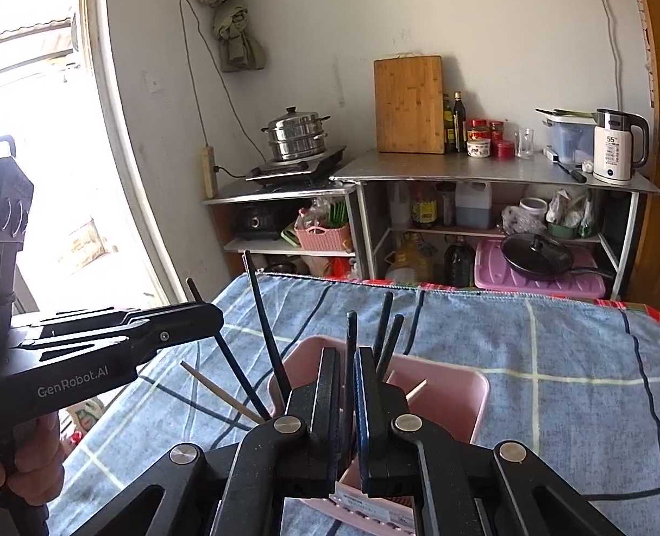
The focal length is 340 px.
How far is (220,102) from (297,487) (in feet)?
5.501

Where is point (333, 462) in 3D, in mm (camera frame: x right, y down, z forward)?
(0, 46, 69)

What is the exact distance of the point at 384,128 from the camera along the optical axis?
4.521 feet

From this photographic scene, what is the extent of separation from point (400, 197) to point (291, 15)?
1064 millimetres

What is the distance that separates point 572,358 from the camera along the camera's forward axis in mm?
325

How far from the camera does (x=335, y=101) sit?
1453 millimetres

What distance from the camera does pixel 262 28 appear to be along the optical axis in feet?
4.465

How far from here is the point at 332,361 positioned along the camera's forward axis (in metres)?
0.111

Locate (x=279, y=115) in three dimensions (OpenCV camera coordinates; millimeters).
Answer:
(-266, -787, 1590)

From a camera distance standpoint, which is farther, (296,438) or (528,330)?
(528,330)

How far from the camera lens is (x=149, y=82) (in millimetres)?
1067

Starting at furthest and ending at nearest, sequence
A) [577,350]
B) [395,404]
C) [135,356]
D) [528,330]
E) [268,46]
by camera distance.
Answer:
[268,46] > [528,330] > [577,350] > [135,356] > [395,404]

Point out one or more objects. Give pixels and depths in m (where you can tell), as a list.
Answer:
- holder (454, 398): 0.211 m
- window (20, 73)
- black chopstick (351, 339)

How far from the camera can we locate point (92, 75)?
90.0 cm

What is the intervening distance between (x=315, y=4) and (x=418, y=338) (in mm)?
1573

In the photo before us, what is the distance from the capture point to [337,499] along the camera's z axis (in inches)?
8.22

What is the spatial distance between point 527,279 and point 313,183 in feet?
2.862

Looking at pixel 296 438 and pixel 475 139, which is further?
pixel 475 139
